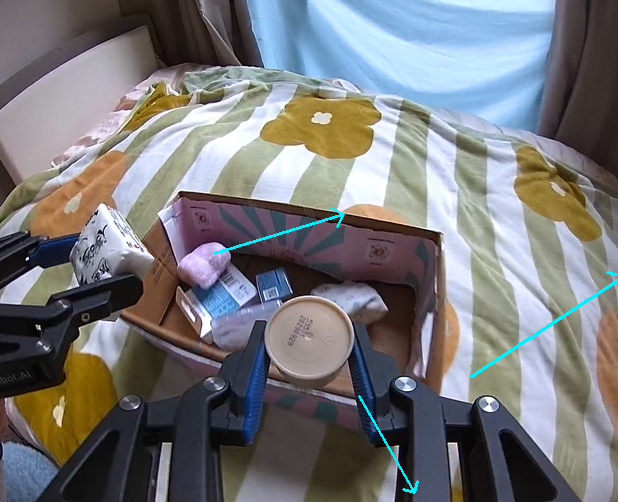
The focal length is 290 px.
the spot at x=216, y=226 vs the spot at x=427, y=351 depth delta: 6 inches
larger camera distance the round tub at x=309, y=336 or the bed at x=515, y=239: the bed
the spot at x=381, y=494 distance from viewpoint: 8 inches
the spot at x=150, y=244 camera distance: 12 inches
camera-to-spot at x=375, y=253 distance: 12 inches
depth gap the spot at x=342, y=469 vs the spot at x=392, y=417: 6 inches
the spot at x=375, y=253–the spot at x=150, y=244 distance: 10 inches
